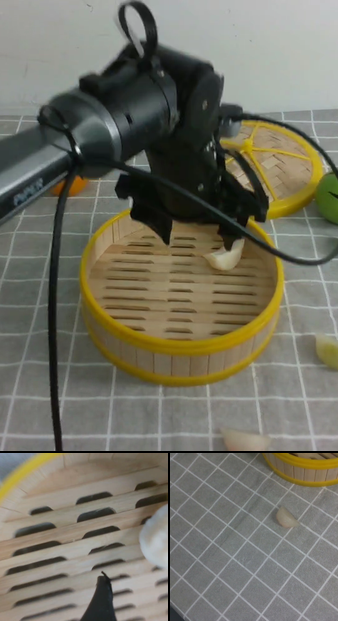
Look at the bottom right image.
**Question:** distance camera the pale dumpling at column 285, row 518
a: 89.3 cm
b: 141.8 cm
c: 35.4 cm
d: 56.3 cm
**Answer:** c

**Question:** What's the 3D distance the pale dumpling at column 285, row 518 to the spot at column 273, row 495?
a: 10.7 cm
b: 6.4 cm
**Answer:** b

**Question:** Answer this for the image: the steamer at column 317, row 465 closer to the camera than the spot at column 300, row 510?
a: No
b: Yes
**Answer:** b

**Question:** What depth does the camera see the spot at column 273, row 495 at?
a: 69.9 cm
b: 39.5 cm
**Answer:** b

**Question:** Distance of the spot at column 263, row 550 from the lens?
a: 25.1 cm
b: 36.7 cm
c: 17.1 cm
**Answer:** b

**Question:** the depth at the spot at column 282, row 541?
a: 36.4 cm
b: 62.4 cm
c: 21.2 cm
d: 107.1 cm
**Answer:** a

